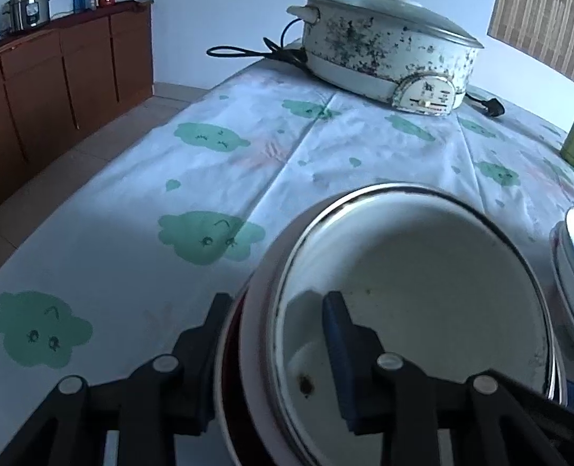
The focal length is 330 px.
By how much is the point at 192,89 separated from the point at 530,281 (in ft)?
7.91

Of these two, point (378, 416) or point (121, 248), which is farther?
point (121, 248)

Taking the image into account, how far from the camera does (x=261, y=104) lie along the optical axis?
13.34 inches

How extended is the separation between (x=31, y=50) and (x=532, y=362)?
1923 mm

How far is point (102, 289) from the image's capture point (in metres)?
0.15

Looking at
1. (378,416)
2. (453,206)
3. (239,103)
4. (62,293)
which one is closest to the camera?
(378,416)

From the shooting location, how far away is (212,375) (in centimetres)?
7.4

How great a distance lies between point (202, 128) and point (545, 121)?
820 mm

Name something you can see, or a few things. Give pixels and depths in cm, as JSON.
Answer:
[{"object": "electric pot", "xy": [387, 54], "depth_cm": 33.6}, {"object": "tablecloth", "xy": [233, 155], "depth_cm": 25.8}]

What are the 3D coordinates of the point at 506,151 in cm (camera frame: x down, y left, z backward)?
(-11.0, -30.8, -36.6)

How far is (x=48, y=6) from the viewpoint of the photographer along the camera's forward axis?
1039 millimetres

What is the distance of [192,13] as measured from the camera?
1.72m

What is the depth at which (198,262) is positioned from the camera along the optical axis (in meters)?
0.18

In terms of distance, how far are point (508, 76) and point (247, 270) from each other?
198.5 centimetres

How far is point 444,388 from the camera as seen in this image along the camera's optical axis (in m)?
0.07

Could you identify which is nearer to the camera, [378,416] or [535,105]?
[378,416]

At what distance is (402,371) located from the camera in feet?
0.24

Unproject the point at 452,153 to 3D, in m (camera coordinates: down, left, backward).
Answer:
(-0.088, -0.187, -0.323)
